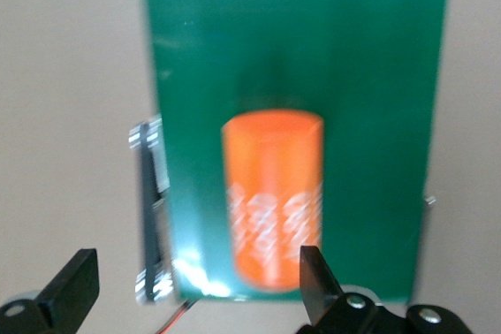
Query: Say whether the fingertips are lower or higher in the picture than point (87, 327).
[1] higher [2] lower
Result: [1] higher
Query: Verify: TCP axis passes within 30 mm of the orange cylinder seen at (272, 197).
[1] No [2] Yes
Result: [1] No
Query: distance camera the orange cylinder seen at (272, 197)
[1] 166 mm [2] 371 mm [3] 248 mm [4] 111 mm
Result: [1] 166 mm
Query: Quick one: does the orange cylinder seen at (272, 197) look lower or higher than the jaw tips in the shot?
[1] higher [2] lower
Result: [1] higher
